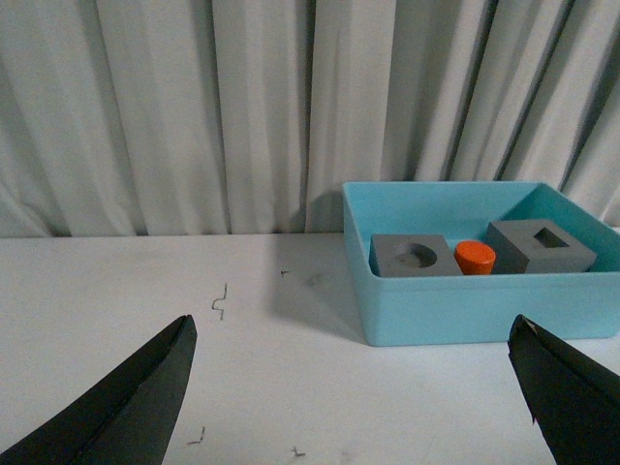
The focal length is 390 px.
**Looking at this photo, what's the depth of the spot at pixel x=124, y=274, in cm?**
54.5

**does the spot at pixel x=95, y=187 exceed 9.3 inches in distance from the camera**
yes

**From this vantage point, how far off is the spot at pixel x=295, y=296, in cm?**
50.7

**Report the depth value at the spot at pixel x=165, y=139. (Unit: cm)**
52.7

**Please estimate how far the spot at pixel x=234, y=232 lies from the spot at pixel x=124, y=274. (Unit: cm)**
17.9

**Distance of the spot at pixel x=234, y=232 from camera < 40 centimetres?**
no

